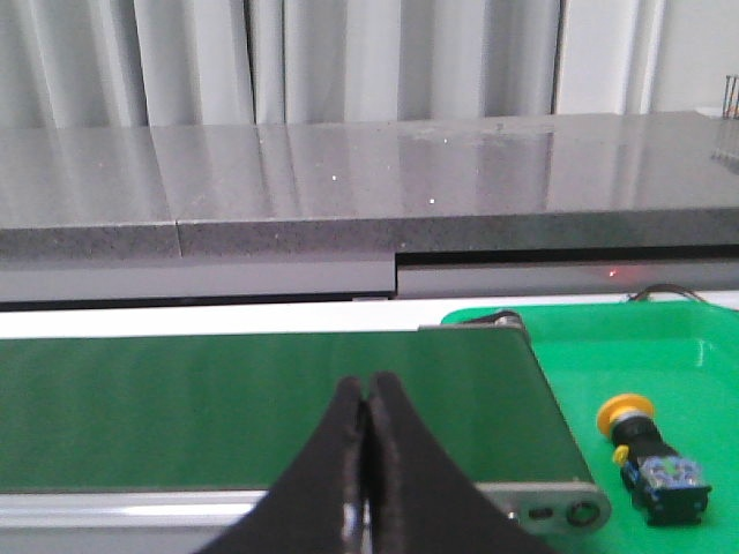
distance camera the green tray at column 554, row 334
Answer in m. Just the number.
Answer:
0.517
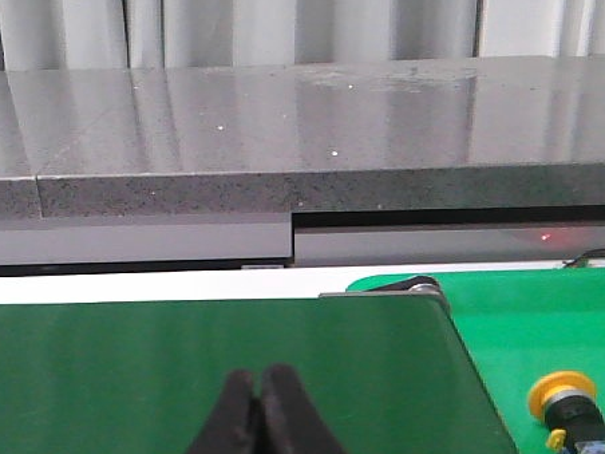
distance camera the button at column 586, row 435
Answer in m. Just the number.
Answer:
0.355
